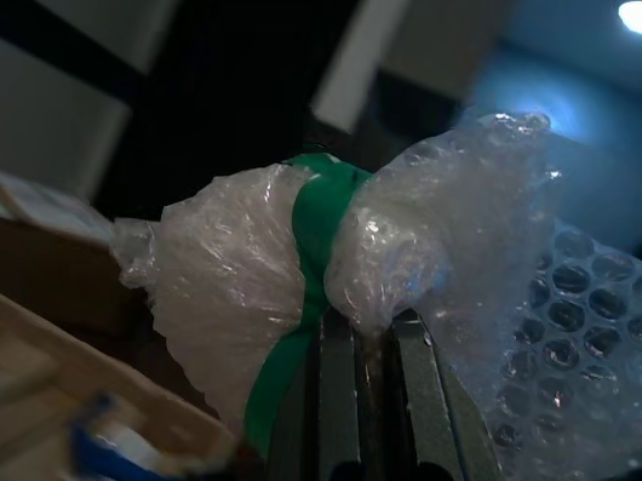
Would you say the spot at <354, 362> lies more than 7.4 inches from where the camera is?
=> no
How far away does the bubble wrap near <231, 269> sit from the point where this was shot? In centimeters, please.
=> 12.3 centimeters
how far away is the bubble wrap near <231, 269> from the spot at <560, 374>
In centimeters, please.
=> 8.2 centimeters
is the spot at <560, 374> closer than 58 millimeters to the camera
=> no
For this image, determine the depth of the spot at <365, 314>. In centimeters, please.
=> 8.9 centimeters
